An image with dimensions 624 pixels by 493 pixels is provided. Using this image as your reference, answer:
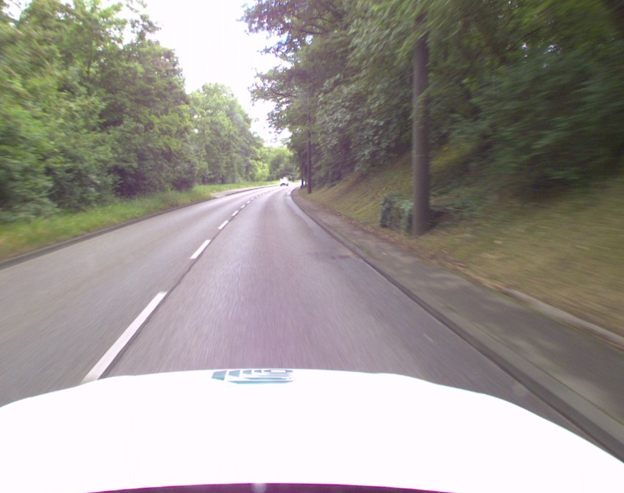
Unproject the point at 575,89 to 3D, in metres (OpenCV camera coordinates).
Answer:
(4.46, -2.73, 9.05)

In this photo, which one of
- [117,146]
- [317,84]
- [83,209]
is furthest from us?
[317,84]

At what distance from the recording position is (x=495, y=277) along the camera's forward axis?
7380mm

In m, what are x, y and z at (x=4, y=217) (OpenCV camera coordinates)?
(-7.42, -0.67, 11.15)

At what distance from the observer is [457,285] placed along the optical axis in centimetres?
697

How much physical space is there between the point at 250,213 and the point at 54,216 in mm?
11026

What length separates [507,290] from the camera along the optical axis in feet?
22.2

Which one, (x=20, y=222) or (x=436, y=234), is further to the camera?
(x=20, y=222)

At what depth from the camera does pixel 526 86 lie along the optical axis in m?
8.37

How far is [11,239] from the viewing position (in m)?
9.80

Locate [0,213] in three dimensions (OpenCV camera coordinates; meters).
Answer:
(-7.57, -0.77, 11.20)

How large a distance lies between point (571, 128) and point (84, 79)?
21.3 metres

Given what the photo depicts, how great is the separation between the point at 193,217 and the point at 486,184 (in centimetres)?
1259

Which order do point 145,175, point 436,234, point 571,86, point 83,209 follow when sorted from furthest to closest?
point 145,175, point 83,209, point 436,234, point 571,86

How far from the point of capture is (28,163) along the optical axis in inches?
487

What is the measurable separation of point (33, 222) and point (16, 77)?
367 cm

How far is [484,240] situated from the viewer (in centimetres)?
926

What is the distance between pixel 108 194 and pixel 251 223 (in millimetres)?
5984

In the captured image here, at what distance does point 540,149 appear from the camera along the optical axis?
9173mm

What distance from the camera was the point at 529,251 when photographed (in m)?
7.93

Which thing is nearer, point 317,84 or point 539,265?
point 539,265

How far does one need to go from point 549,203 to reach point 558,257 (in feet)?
6.33
